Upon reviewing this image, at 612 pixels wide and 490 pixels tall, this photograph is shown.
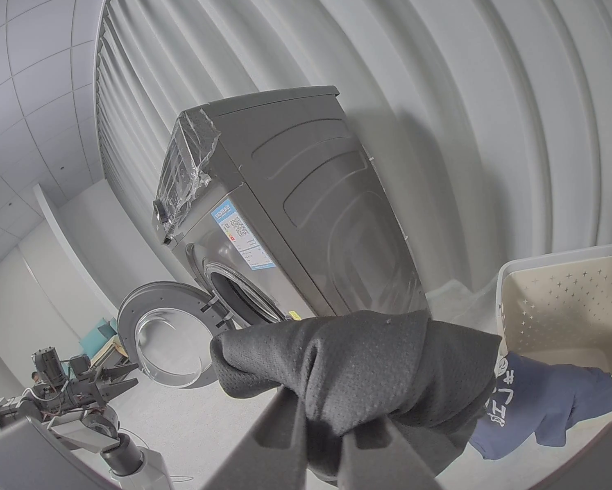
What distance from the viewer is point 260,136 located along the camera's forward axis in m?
0.29

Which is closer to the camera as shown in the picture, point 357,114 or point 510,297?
point 510,297

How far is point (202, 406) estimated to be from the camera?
0.94 m

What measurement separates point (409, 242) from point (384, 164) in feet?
0.97

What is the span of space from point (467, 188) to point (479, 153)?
0.12 meters

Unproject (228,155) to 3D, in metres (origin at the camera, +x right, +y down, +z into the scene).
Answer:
(-0.100, -0.115, 0.257)

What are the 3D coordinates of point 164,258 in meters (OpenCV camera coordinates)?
(-2.525, 0.226, 3.415)

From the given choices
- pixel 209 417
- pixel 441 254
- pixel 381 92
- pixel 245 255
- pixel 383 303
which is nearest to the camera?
pixel 245 255

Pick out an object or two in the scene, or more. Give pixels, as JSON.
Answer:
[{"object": "blue garment", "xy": [547, 407]}]

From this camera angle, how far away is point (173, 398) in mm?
1127

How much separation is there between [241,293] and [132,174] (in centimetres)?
240.6

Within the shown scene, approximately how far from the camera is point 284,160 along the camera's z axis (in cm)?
31.9

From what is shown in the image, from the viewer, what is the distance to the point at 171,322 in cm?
63.5

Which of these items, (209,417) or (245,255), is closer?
(245,255)

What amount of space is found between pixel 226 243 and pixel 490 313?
2.777 feet

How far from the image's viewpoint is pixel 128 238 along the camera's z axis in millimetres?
3327

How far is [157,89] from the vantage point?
0.96 m

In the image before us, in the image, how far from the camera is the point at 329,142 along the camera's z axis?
16.06 inches
